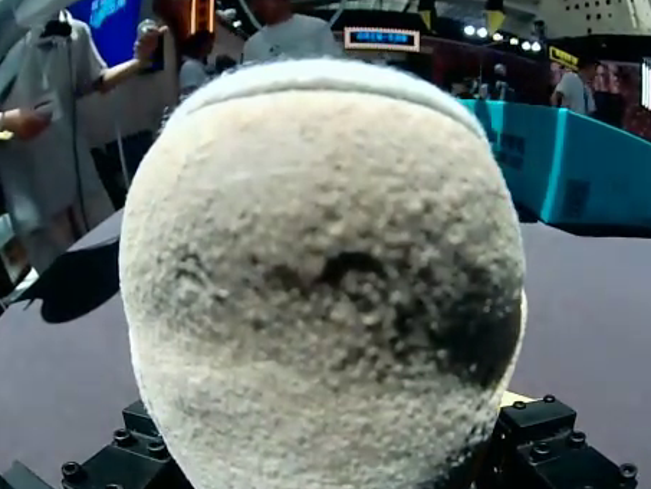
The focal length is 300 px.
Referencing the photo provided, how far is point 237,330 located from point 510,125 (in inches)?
17.68

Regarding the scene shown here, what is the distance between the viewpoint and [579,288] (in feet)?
0.585

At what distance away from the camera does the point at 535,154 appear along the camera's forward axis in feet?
0.989

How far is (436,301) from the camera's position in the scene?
0.137 ft

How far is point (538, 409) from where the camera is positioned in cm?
5.9

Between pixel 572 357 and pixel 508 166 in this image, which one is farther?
pixel 508 166

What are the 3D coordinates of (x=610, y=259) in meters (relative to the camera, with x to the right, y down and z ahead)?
(0.295, 0.006, 0.212)

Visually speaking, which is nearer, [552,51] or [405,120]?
[405,120]

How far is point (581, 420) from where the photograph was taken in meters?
0.086

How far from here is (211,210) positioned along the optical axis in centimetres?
4.0

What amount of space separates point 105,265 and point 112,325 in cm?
12.7

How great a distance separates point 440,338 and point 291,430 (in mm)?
28

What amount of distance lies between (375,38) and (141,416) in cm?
621.6

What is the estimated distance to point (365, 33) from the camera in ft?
15.599

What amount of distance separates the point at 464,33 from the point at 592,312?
223.09 inches

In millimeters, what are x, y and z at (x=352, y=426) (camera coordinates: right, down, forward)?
(4, 29, 41)

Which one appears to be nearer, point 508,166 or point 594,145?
point 594,145

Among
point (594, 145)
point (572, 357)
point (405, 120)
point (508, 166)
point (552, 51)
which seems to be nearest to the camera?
point (405, 120)

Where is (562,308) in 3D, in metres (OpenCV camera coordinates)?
(0.165, 0.041, 0.161)

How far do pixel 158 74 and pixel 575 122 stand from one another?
3622mm

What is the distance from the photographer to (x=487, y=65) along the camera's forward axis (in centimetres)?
391.8

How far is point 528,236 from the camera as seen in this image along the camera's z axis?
0.867 ft

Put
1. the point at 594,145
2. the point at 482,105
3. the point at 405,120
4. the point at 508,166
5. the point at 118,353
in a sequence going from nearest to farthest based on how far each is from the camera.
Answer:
1. the point at 405,120
2. the point at 118,353
3. the point at 594,145
4. the point at 508,166
5. the point at 482,105
